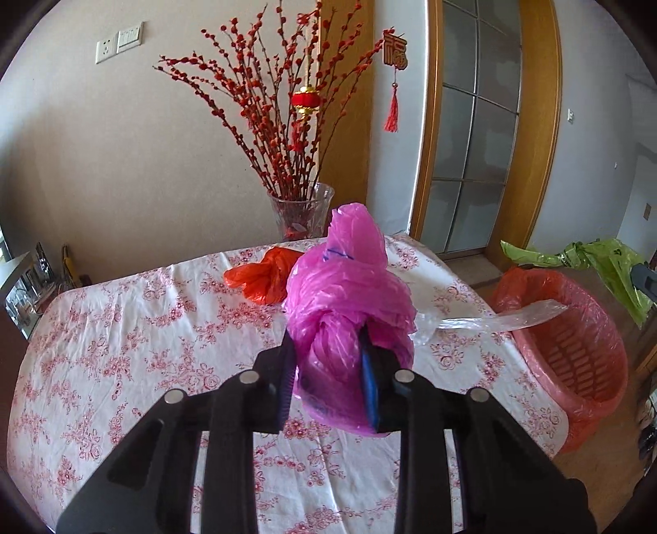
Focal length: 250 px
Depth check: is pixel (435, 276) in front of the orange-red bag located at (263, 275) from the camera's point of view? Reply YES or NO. NO
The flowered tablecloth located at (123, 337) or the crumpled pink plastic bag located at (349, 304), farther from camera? The flowered tablecloth
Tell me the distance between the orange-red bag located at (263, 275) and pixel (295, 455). About 17.7 cm
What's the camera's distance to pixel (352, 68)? About 54.0 cm
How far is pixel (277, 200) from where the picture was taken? About 46.0 cm
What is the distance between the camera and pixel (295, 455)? About 15.2 cm
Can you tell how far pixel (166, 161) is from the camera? About 57.1 cm
